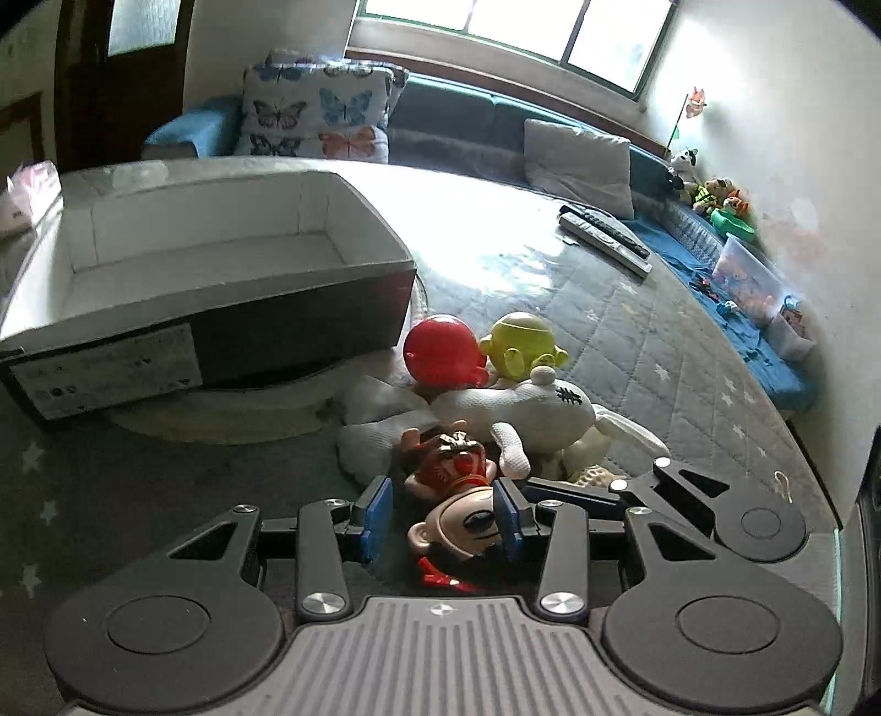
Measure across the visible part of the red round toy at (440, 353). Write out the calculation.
Physical size ≈ 4.9 cm
Edge pixels: (404, 360), (479, 347)
Size in pixels = sqrt((479 - 404)^2 + (360 - 347)^2) = 76 px
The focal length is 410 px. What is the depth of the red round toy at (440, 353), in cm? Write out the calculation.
Depth = focal length * physical size / size in pixels = 410 * 4.9 / 76 = 26.4 cm
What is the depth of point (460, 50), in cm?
184.0
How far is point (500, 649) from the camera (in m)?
0.051
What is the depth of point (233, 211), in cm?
33.2
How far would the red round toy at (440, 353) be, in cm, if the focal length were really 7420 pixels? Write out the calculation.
Depth = focal length * physical size / size in pixels = 7420 * 4.9 / 76 = 478.4 cm
